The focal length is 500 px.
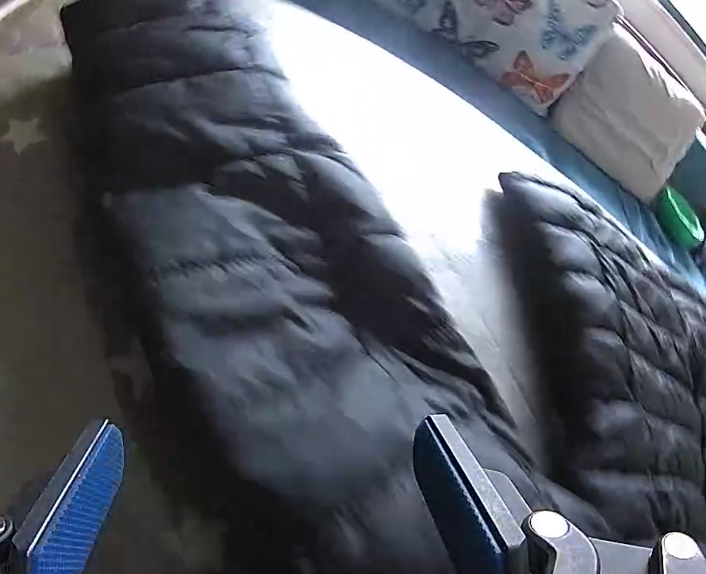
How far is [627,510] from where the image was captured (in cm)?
22.6

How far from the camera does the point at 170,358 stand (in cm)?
15.2

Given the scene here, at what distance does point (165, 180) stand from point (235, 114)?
48 millimetres

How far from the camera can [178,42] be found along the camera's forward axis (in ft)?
0.715

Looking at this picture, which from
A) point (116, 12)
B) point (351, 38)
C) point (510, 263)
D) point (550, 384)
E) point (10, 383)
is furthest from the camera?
point (351, 38)

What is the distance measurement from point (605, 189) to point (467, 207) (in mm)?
1526

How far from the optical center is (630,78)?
143.5cm

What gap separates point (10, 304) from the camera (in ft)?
0.540

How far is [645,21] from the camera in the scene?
190.9 cm

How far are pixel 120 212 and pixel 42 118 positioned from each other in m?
0.110

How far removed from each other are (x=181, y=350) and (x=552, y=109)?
176.5 centimetres

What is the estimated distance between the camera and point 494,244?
0.361 m

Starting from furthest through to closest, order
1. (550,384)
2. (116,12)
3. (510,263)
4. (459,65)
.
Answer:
(459,65)
(510,263)
(550,384)
(116,12)

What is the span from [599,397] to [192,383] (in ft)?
0.770

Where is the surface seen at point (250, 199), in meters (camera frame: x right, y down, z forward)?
(-0.041, -0.036, 0.200)

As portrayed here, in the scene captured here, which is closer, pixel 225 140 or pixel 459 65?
pixel 225 140

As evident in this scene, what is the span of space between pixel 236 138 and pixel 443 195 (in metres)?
0.197

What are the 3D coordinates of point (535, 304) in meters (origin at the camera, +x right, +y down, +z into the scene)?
(0.128, 0.011, 0.331)

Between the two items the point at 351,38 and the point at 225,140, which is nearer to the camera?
the point at 225,140

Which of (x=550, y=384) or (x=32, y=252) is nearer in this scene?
(x=32, y=252)

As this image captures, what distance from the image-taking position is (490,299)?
0.322 metres

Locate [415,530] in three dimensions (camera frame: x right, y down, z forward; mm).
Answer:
(23, 77, 145)

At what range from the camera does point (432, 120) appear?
0.422 meters
